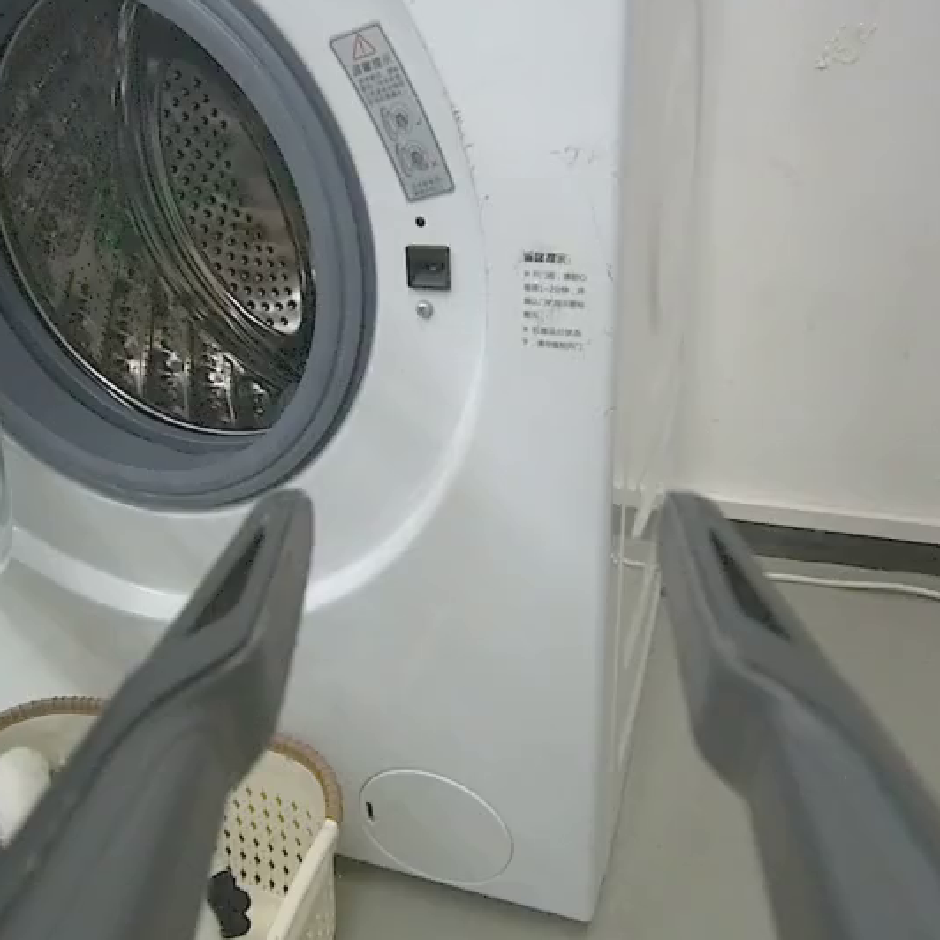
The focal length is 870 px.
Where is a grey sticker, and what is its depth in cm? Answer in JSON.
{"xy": [366, 53], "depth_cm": 39.6}
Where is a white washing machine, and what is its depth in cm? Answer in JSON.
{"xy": [280, 75], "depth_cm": 41.2}
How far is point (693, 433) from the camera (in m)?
0.982
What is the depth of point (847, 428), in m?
0.925
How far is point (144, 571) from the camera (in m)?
0.602
